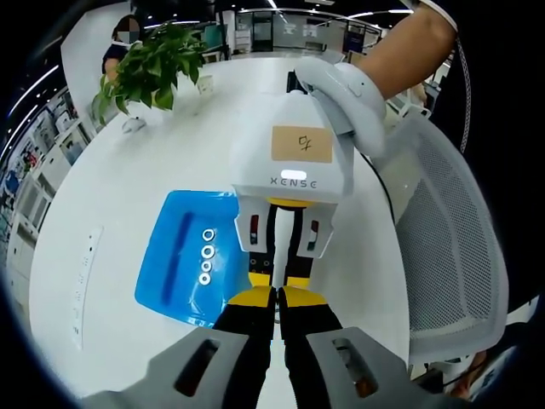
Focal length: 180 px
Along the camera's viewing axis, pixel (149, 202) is 0.288 m out.
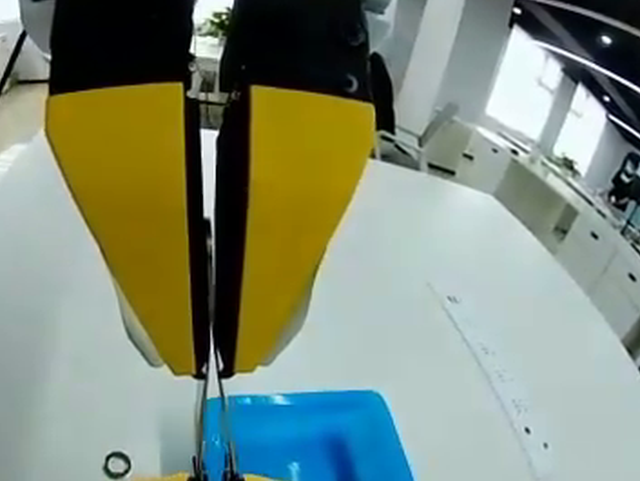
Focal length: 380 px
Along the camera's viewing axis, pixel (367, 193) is 0.703 m out.
